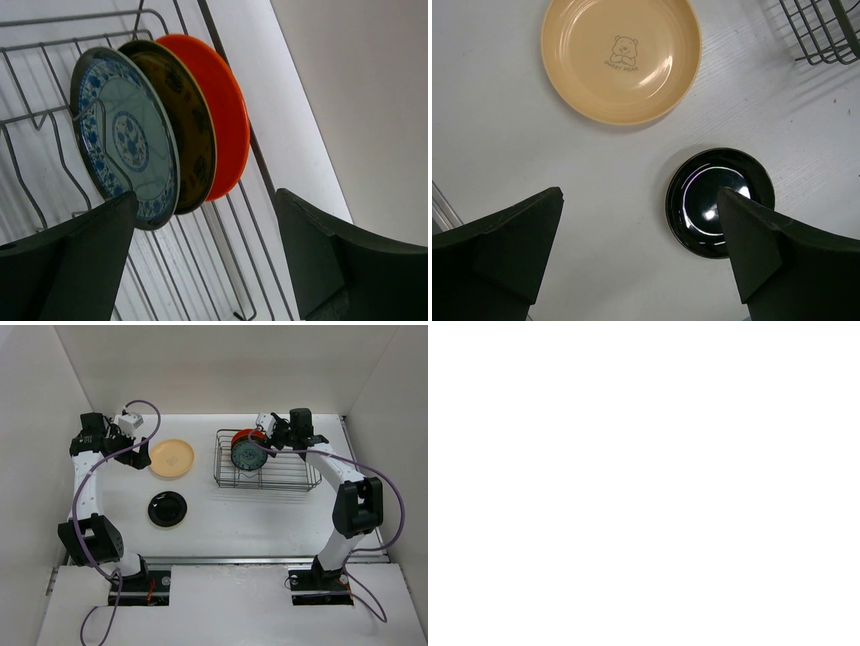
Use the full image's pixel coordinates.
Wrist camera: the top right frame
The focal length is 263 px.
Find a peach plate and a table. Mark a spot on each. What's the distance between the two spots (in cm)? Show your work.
Peach plate: pixel (621, 60), depth ≈ 34.4 cm
Table: pixel (499, 134), depth ≈ 34.3 cm
Difference in the image plane ≈ 18.9 cm
Depth difference = 34.4 - 34.3 = 0.1 cm
Straight-line distance = √(difference in the image plane² + depth difference²) = √(18.9² + 0.1²) = 18.9 cm
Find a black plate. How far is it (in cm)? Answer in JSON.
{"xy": [698, 192], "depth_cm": 35.7}
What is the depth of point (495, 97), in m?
0.34
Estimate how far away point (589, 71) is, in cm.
34.0
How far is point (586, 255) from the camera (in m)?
0.36
